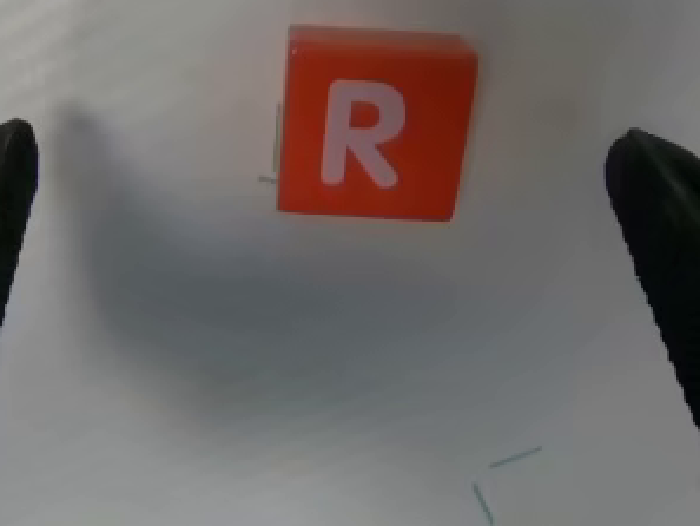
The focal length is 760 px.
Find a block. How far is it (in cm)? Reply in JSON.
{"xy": [378, 100], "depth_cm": 11.6}
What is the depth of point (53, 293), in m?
0.150
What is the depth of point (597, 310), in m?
0.148
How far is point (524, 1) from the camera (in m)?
0.127
